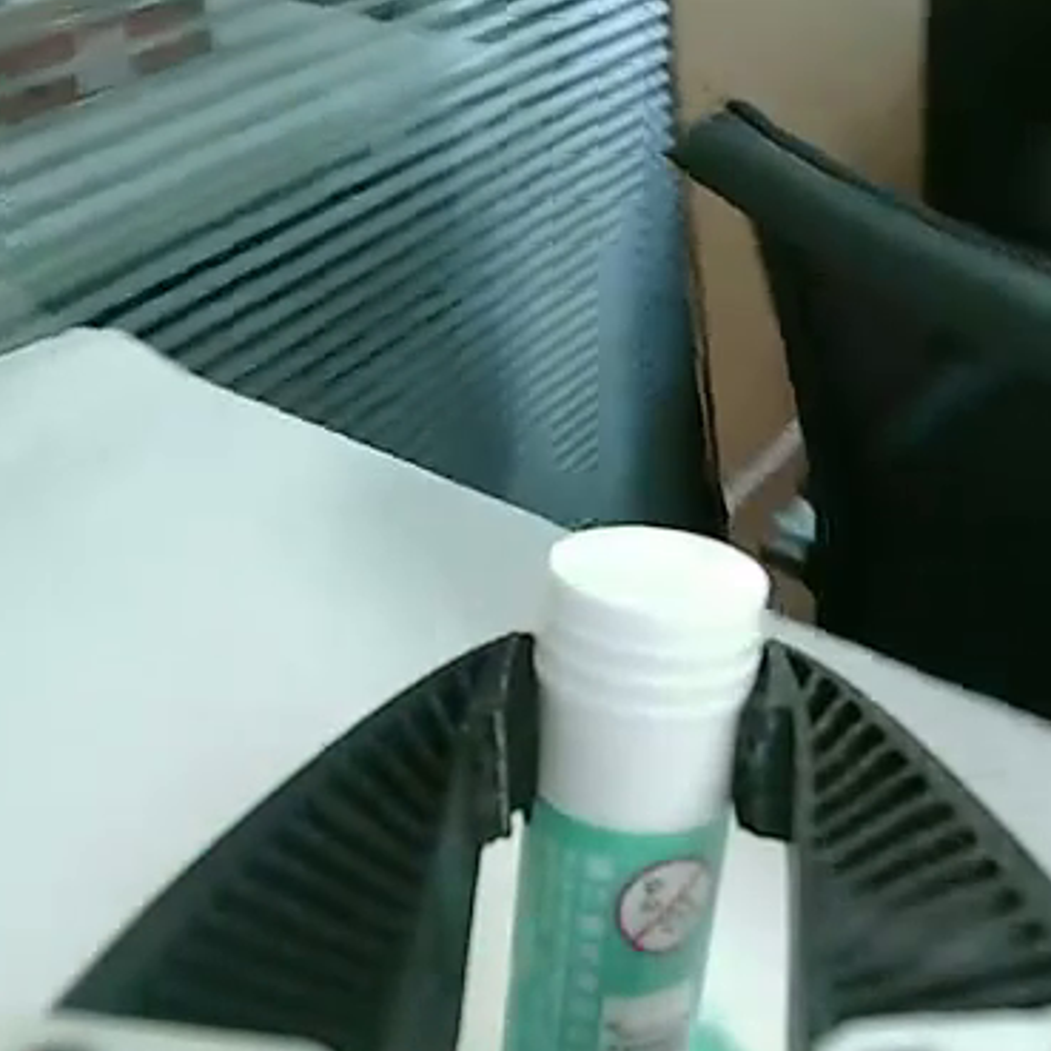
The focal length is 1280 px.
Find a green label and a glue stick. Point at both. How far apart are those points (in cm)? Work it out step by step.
Green label: pixel (616, 907), depth ≈ 13.4 cm
Glue stick: pixel (653, 613), depth ≈ 12.4 cm
Offset in the image plane ≈ 3.2 cm
Depth offset = 13.4 - 12.4 = 1.0 cm
Distance = √(offset in the image plane² + depth offset²) = √(3.2² + 1.0²) = 3.4 cm
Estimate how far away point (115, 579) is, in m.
0.51
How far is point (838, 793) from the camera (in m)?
0.11
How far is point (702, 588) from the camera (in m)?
0.13
